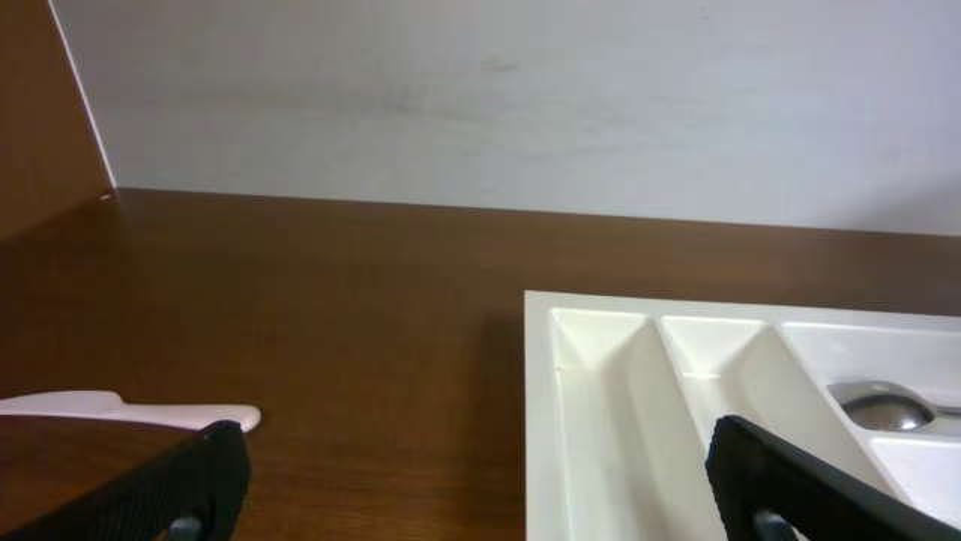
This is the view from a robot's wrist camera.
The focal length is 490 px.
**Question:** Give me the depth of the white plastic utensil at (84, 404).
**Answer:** 12.6 inches

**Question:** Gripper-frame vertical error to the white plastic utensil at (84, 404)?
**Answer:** down by 5.8 inches

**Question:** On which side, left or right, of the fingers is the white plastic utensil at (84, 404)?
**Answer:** left

